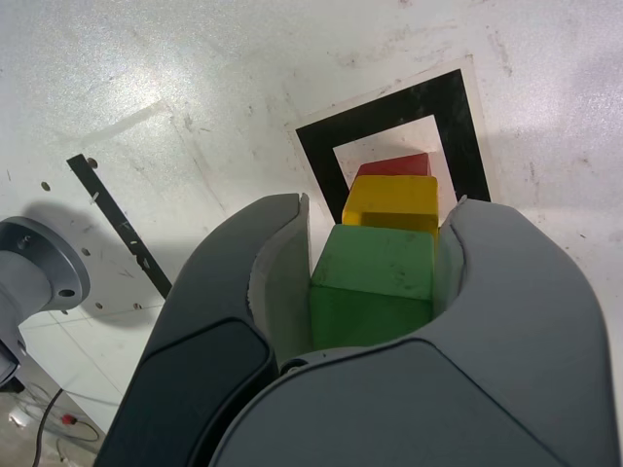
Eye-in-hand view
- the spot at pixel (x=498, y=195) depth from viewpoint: 220mm
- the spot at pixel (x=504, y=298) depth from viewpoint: 67mm
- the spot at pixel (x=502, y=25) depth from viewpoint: 179mm
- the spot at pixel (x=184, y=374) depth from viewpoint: 65mm
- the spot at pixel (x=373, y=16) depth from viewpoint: 191mm
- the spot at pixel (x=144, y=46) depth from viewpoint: 232mm
